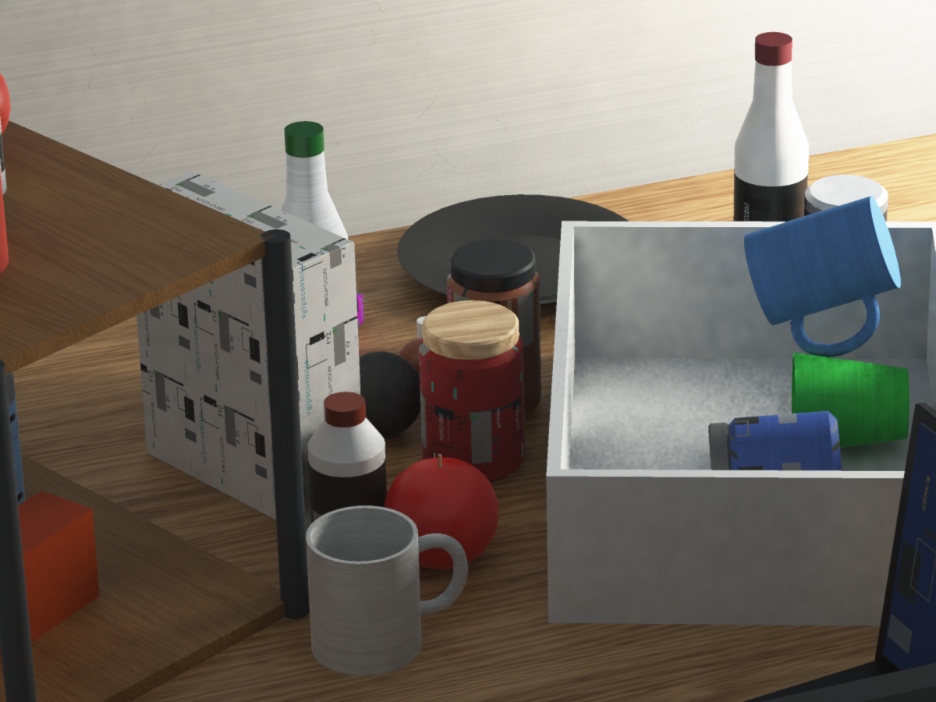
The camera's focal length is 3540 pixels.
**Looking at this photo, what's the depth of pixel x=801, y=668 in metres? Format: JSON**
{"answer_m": 2.44}

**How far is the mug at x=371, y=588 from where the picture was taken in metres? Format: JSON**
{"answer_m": 2.41}

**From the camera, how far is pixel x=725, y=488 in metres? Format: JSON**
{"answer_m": 2.44}

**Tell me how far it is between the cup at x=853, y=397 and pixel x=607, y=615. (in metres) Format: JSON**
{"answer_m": 0.29}

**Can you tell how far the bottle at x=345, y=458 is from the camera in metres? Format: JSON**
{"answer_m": 2.55}

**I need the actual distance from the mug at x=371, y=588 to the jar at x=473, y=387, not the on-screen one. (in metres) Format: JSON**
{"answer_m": 0.26}

